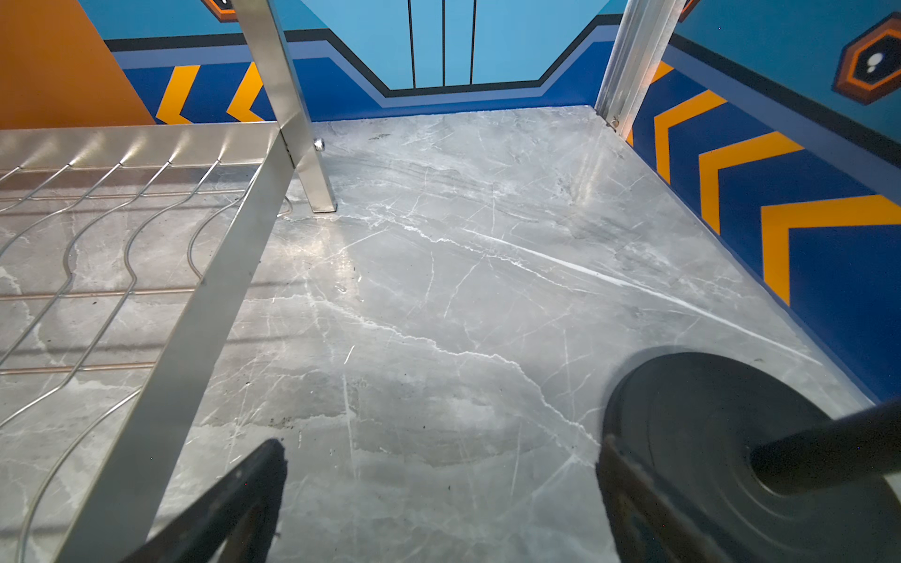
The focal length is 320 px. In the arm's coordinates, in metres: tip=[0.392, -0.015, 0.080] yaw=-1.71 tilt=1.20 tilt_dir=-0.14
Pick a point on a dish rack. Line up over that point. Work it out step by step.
Dish rack: at (195, 317)
Spot straight below the gripper: (443, 499)
Gap right in the image: about -0.108 m
Gap up in the image: about 0.053 m
Image right, in the arm's axes = (cos(yaw), sin(yaw)) = (cos(-1.71), sin(-1.71)) = (-0.139, -0.990)
Image up, in the arm's axes = (-sin(yaw), cos(yaw)) = (0.990, -0.139)
Move = gap right * image right + gap up * image up = -0.108 * (-0.139, -0.990) + 0.053 * (0.990, -0.139) = (0.067, 0.100) m
New position = tip + move = (0.392, -0.015) + (0.067, 0.100) = (0.459, 0.085) m
Distance to move = sqrt(0.067^2 + 0.100^2) = 0.120 m
Lined up already (within 0.02 m)? 0.120 >= 0.02, so no
